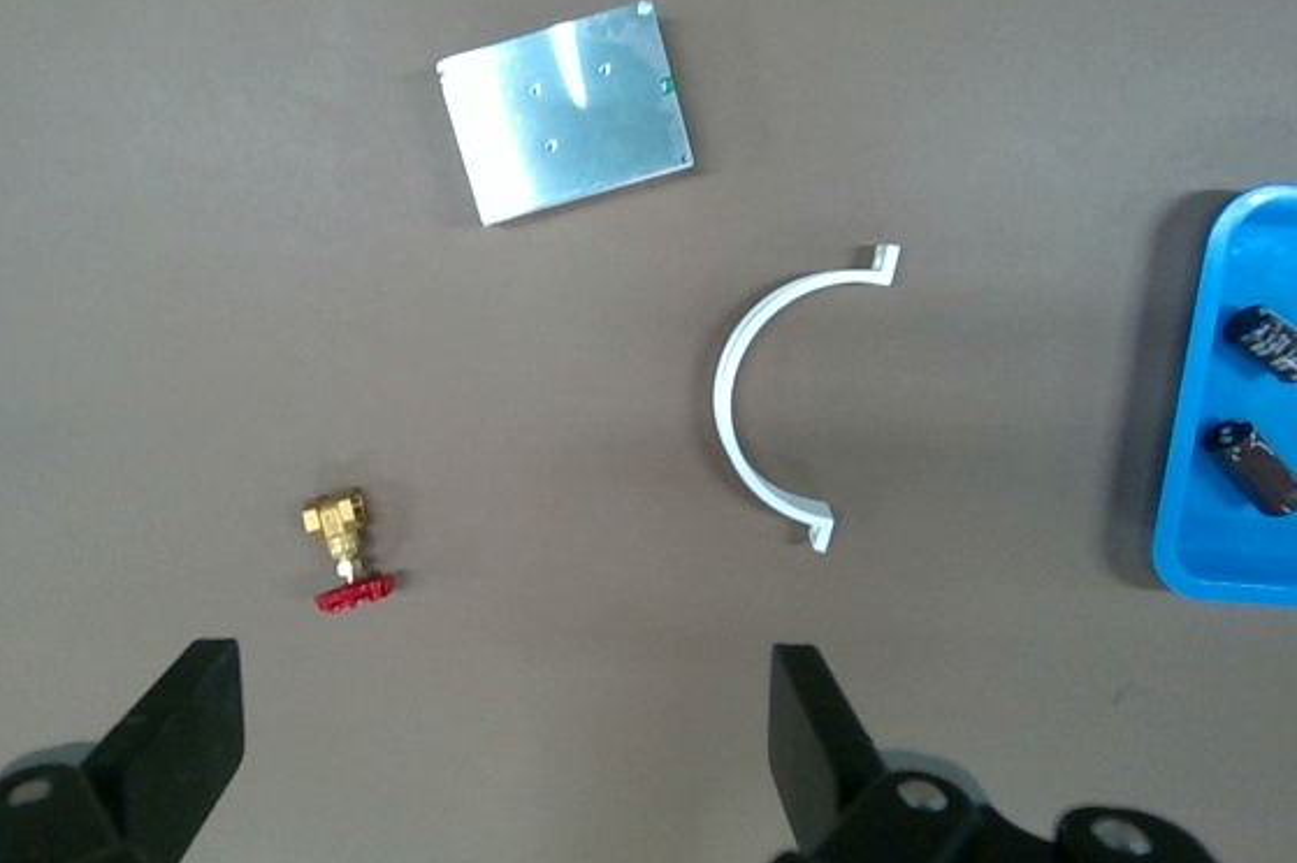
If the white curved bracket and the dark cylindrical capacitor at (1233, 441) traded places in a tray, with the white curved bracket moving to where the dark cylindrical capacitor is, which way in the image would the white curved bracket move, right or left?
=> Right
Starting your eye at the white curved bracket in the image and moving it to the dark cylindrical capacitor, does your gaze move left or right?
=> Right
